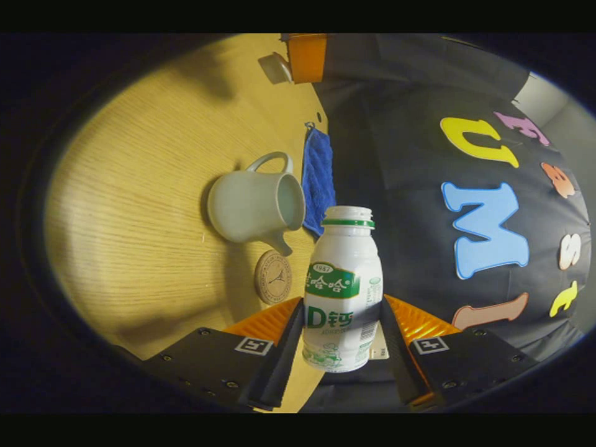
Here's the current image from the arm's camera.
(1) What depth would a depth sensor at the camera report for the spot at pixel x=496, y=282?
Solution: In camera coordinates, the spot at pixel x=496, y=282 has a depth of 34.9cm.
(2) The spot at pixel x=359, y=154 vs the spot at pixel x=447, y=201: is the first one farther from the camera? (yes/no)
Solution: Yes.
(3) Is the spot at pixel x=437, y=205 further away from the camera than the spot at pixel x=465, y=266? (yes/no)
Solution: Yes.
